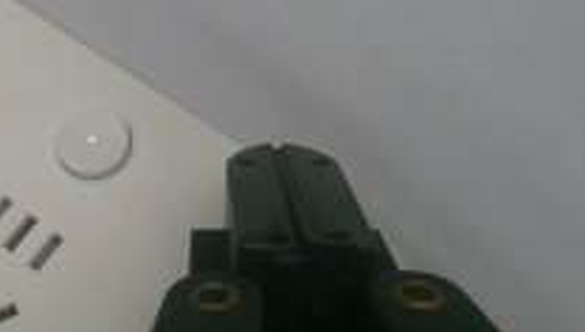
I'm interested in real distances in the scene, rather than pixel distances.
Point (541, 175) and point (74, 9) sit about 13 cm from each other.
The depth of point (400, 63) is 17 cm.
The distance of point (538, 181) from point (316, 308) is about 11 cm.
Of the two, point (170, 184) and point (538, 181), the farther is point (538, 181).
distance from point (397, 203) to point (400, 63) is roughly 4 cm
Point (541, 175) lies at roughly 16 cm from the camera.
